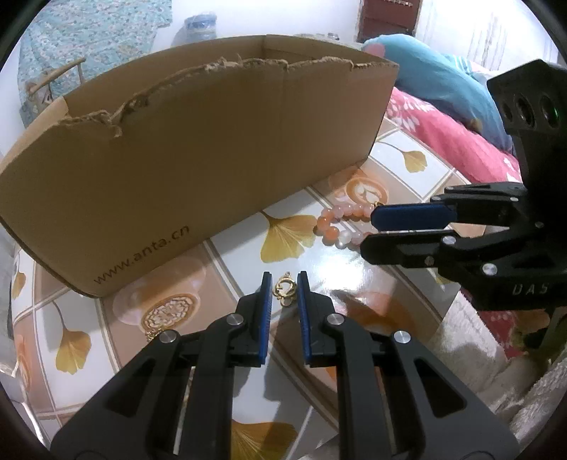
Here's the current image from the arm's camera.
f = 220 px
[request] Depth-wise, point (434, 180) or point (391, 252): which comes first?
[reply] Point (391, 252)
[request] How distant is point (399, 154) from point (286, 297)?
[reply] 21.8 cm
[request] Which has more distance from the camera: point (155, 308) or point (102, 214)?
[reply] Point (155, 308)
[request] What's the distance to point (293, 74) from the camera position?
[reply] 9.1 cm
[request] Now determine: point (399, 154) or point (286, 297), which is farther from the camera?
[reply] Point (399, 154)
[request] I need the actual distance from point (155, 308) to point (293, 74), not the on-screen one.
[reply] 15.6 cm
